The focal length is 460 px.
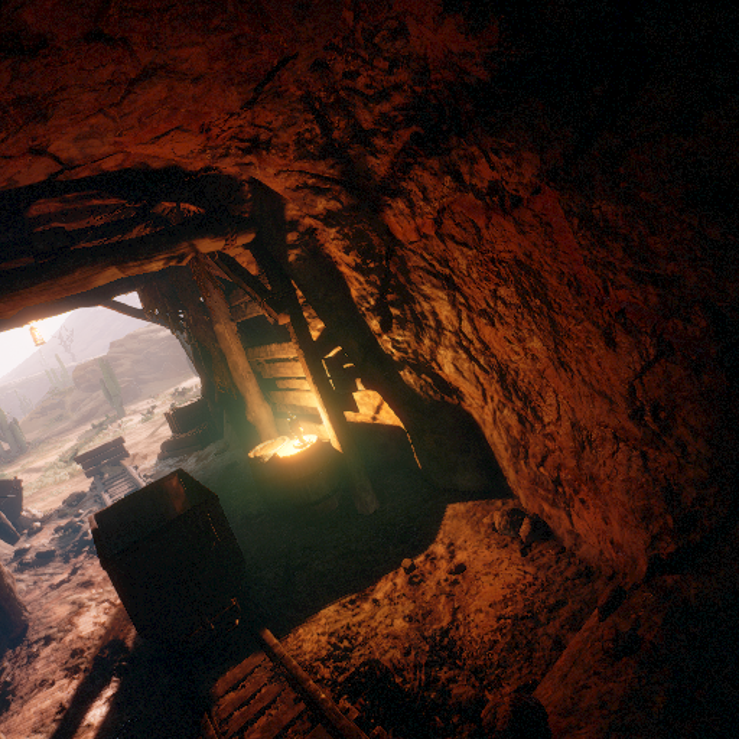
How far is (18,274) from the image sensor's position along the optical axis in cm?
383

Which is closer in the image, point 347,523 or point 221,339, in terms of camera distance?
point 347,523

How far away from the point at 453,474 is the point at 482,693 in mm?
2594

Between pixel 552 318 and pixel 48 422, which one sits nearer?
pixel 552 318

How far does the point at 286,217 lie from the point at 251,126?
1.40 m

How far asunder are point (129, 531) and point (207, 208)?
365cm

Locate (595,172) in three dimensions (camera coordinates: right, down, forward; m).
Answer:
(1.29, -1.13, 2.63)

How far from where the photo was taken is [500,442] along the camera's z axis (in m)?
4.70

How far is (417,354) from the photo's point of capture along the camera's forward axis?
482 cm

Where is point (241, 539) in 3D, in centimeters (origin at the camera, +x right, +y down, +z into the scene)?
(-174, 230, 633)

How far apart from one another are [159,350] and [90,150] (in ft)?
125

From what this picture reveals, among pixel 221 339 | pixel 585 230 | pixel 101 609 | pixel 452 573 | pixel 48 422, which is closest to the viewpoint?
pixel 585 230

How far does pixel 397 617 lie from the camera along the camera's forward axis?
402 cm

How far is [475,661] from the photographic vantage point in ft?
11.5

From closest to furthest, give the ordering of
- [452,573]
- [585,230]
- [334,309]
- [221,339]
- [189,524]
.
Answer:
[585,230] → [189,524] → [452,573] → [334,309] → [221,339]

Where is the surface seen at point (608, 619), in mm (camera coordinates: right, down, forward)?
(1552, 1624, 3106)

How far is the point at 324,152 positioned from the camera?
3.91 m

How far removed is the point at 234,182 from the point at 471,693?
4843 millimetres

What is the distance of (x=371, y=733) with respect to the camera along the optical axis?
3018 mm

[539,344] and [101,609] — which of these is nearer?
[539,344]

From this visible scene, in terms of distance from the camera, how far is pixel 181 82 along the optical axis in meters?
2.88

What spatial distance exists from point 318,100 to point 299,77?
0.76ft

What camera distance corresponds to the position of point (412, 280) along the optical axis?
4402 millimetres
